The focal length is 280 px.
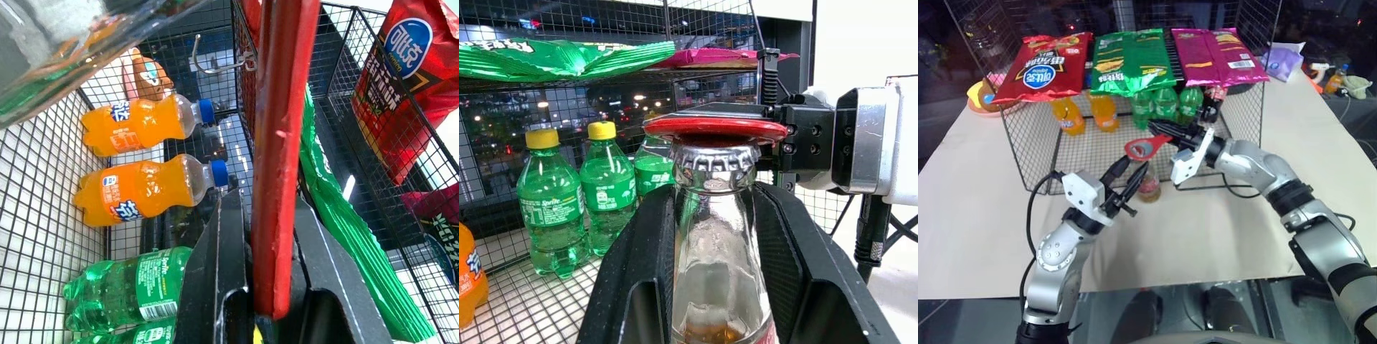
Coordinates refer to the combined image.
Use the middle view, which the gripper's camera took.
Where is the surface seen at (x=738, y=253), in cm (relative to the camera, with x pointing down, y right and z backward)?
(2.8, 1.7, -9.9)

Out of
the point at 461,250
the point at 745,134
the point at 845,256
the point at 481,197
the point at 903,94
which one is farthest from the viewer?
the point at 481,197

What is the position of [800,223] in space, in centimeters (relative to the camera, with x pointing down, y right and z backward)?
(1.4, 3.0, -7.7)

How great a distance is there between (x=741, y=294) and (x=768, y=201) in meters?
0.04

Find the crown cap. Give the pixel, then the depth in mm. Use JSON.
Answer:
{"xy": [713, 162], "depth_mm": 86}

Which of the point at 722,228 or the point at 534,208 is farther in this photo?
the point at 534,208

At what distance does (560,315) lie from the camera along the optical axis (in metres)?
0.26

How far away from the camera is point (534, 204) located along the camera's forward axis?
27.5 centimetres

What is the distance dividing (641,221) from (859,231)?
13.6 centimetres

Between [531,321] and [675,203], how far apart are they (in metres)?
0.24

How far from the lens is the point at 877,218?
14.8 centimetres

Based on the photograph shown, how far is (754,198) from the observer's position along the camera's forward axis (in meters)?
0.10

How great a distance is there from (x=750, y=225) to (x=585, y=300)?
243mm

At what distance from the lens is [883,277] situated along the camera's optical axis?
0.27 metres

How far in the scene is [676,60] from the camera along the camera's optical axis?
0.23 meters

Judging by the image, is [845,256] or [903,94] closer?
[845,256]

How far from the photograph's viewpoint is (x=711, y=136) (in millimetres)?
88

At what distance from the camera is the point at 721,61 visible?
243 mm
